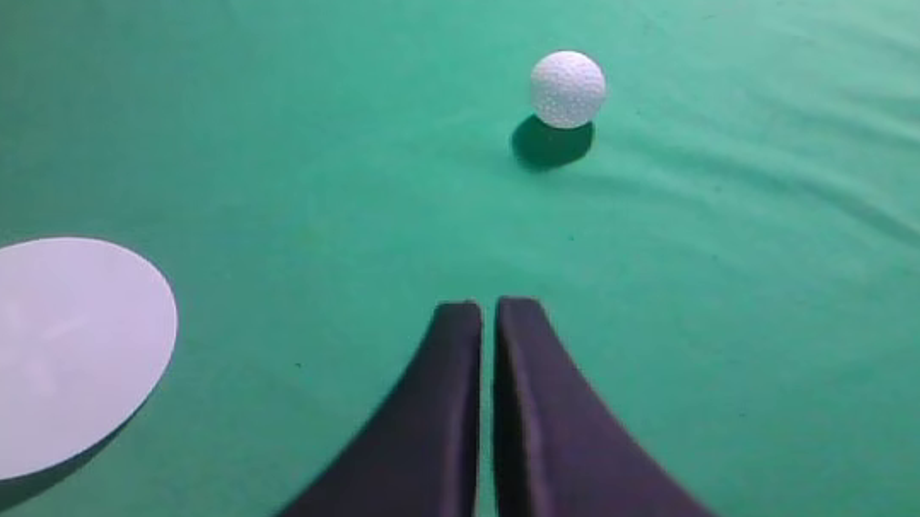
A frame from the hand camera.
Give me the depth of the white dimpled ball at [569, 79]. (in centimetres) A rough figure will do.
42
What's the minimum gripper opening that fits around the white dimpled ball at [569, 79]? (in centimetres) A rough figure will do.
4
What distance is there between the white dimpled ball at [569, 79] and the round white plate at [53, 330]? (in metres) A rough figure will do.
0.26
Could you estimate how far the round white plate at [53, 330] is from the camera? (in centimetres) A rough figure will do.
37
